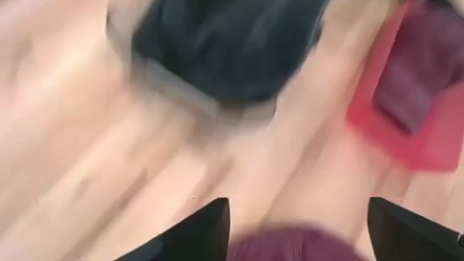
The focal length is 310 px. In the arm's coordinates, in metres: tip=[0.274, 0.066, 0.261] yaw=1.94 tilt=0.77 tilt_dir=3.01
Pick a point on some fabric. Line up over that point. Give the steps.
Fabric: at (436, 56)
Going straight down, the gripper lands at: (180, 244)
Offset right in the picture ≈ 0.312 m
Offset up in the picture ≈ 0.258 m
Picture right, in the arm's axes = (cos(yaw), sin(yaw)) = (cos(1.94), sin(1.94)) = (-0.361, 0.933)
Picture up, in the arm's axes = (-sin(yaw), cos(yaw)) = (-0.933, -0.361)
Move = offset right × picture right + offset up × picture up = 0.312 × (-0.361, 0.933) + 0.258 × (-0.933, -0.361) = (-0.353, 0.198) m
New position = tip + move = (0.274, 0.066) + (-0.353, 0.198) = (-0.079, 0.264) m
Length of the move = √((-0.353)² + 0.198²) = 0.405 m
Lined up already (within 0.02 m)? 0.405 ≥ 0.02, so no
